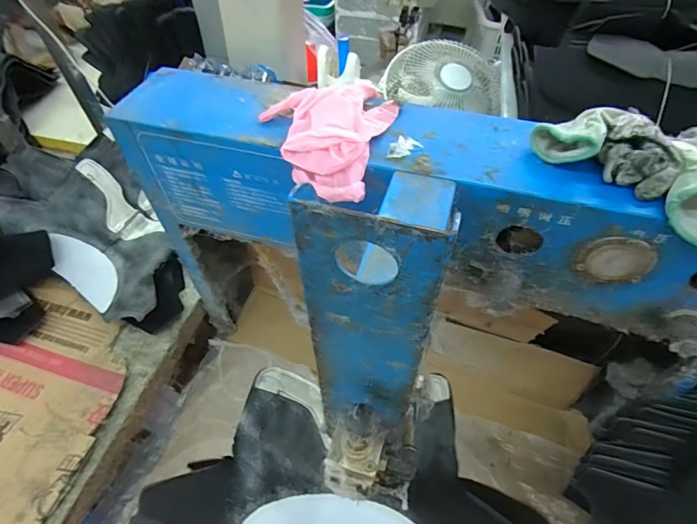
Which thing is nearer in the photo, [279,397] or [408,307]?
[408,307]

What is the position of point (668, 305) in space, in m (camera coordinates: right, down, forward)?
(0.297, 0.041, 0.380)

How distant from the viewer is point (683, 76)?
523 millimetres

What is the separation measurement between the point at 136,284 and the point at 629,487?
2.352ft

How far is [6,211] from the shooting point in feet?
2.334

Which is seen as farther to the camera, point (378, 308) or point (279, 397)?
point (279, 397)

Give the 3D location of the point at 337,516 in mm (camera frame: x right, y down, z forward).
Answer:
(-12, 263, 425)

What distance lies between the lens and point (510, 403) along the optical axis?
0.688 meters

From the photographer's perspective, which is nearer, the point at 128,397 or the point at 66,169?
the point at 128,397

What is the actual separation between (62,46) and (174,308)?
21.49 inches

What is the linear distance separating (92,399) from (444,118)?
60.3cm

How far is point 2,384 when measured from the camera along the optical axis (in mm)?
614

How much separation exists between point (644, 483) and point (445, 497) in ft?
0.765

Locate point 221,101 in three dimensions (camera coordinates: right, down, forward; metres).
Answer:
(-0.137, -0.172, 0.439)

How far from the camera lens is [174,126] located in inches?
16.18

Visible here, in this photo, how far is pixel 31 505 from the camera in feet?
1.687

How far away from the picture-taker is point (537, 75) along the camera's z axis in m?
0.579

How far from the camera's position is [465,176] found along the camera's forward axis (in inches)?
13.96

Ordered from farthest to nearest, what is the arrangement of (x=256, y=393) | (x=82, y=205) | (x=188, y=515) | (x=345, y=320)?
(x=82, y=205), (x=256, y=393), (x=188, y=515), (x=345, y=320)

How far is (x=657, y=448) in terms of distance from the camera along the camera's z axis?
456 mm

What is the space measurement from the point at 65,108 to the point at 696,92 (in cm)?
129.5

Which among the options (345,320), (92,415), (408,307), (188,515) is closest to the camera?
(408,307)

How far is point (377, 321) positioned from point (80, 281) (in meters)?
0.697
